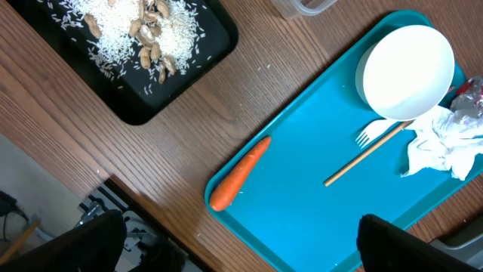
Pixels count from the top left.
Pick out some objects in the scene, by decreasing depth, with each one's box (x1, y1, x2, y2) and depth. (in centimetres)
blue tray: [205, 11, 483, 271], 40.3 cm
crumpled white tissue: [401, 106, 483, 181], 37.0 cm
wooden stick: [324, 121, 412, 187], 37.0 cm
white plastic fork: [355, 119, 398, 148], 36.8 cm
orange carrot: [210, 136, 271, 212], 36.0 cm
white bowl: [355, 26, 454, 121], 35.1 cm
black tray: [8, 0, 238, 125], 34.0 cm
peanut: [158, 61, 166, 84], 33.0 cm
peanut: [163, 56, 176, 75], 32.2 cm
peanut: [140, 48, 150, 70], 31.8 cm
white rice pile: [66, 0, 139, 63], 31.7 cm
peanut: [150, 42, 162, 60], 31.6 cm
white rice pile: [156, 0, 198, 74], 31.5 cm
peanut: [129, 19, 142, 37], 30.6 cm
peanut: [85, 14, 102, 39], 30.4 cm

